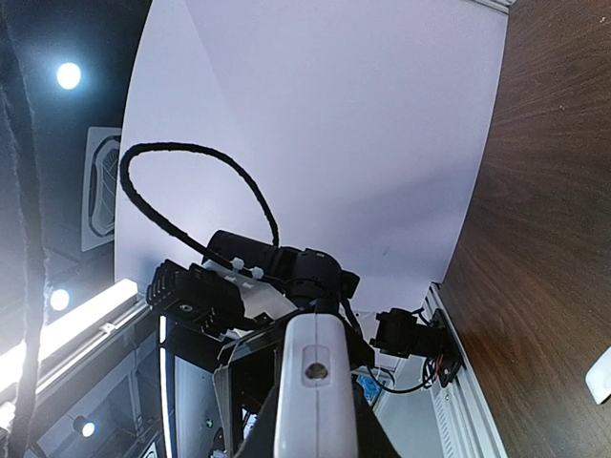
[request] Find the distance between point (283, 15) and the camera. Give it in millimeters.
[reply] 662 mm
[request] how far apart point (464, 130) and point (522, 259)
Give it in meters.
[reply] 0.389 m
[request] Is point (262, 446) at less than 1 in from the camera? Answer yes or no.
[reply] No
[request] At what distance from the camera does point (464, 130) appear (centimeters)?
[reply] 66.2 cm
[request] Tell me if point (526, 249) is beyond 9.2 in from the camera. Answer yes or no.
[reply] Yes
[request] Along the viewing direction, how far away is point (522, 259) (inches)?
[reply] 15.1 in
